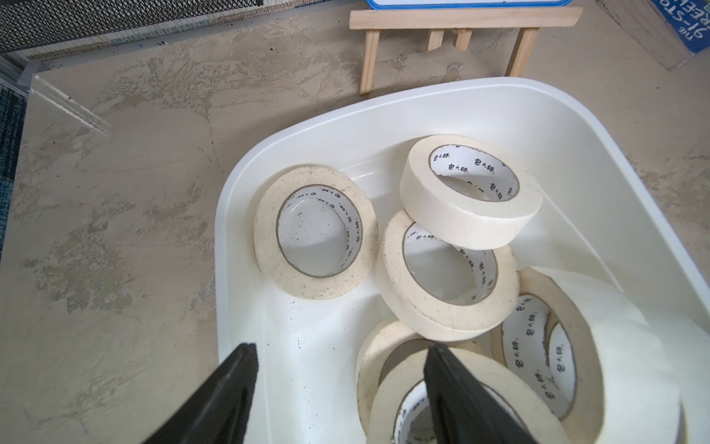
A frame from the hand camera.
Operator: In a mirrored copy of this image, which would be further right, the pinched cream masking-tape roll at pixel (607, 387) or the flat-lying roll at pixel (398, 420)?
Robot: the flat-lying roll
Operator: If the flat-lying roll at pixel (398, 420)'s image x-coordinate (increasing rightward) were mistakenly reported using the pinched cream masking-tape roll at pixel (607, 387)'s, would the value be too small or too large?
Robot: too large
